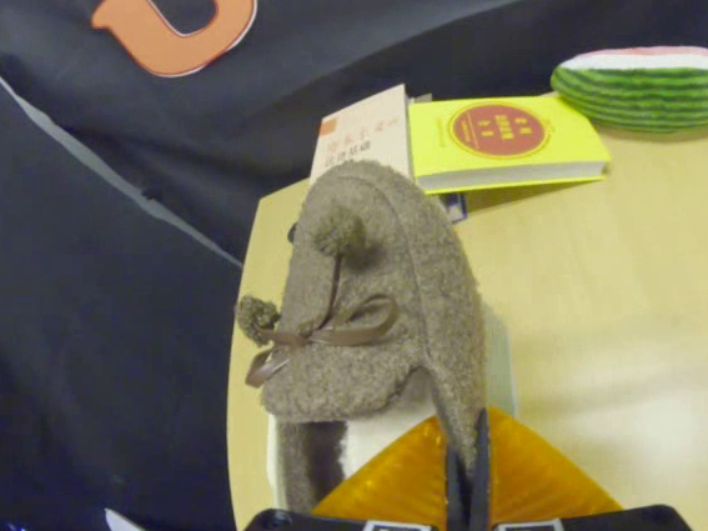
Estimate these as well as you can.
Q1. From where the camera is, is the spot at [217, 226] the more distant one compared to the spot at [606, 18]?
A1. Yes

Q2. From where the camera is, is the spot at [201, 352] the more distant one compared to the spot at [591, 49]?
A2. Yes

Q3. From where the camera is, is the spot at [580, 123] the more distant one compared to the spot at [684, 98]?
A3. Yes

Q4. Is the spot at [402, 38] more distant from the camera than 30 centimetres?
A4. Yes

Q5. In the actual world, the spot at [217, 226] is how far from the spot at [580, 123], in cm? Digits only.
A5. 95.0

